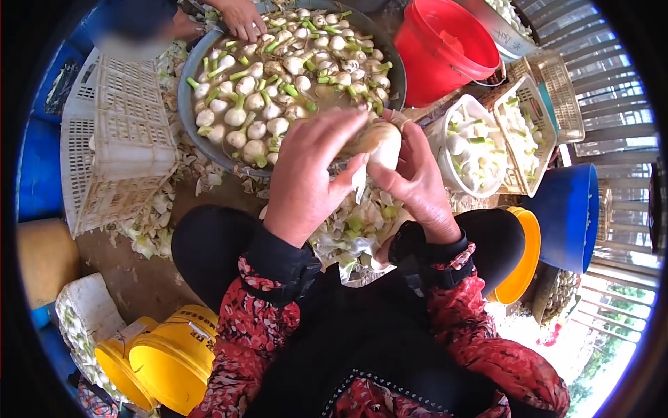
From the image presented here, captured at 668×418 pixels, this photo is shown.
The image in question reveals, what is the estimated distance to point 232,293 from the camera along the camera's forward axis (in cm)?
22.4

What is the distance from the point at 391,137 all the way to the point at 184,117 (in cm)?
49.1

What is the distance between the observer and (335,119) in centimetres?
21.1

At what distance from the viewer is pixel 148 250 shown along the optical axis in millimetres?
501

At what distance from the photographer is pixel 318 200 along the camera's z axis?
8.02 inches

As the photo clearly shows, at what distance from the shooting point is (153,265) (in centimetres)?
53.0

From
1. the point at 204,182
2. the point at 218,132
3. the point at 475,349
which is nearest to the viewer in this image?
the point at 475,349

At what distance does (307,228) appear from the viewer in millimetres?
213

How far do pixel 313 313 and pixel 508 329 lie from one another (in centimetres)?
140.4

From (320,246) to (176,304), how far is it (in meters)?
0.631

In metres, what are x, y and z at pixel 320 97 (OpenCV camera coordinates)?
(-0.051, -0.290, 0.487)

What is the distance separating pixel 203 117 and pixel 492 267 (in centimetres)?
69.7

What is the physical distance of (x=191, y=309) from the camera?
0.537 m

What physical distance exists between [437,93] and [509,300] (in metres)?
0.711

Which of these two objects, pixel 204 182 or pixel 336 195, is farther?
pixel 204 182

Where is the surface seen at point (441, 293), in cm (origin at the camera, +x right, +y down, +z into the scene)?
(14.6, 11.9, 26.7)

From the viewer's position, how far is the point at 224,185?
0.599 metres

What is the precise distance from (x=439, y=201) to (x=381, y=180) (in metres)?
0.079

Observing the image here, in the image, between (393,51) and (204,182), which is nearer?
(393,51)

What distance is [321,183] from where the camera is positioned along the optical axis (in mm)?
203

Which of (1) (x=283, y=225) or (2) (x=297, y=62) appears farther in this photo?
(2) (x=297, y=62)

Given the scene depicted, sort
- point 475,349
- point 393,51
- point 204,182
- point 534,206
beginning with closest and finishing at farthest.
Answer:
1. point 475,349
2. point 393,51
3. point 204,182
4. point 534,206

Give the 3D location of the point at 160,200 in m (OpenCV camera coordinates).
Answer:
(-0.601, -0.037, 0.527)
